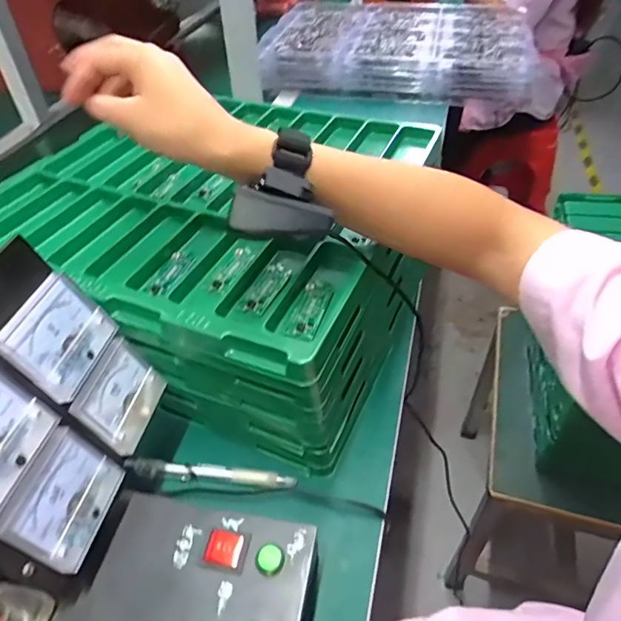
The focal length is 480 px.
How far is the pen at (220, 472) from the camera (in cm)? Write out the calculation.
Edges: (125, 467), (297, 482)
Physical size across the line of sight ≈ 14.5 cm
Size in pixels = √((297 - 125)² + (482 - 467)²) = 173 px
Distance = focal length · physical size / size in pixels = 480 · 14.5 / 173 = 40.2 cm
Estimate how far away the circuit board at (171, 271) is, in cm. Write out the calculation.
Edges: (189, 252), (152, 295)
Physical size across the line of sight ≈ 4.7 cm
Size in pixels = √((189 - 152)² + (295 - 252)²) = 57 px
Distance = focal length · physical size / size in pixels = 480 · 4.7 / 57 = 39.6 cm
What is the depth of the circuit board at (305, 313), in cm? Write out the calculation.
Edges: (322, 280), (295, 338)
Physical size across the line of sight ≈ 4.9 cm
Size in pixels = √((322 - 295)² + (338 - 280)²) = 64 px
Distance = focal length · physical size / size in pixels = 480 · 4.9 / 64 = 36.8 cm
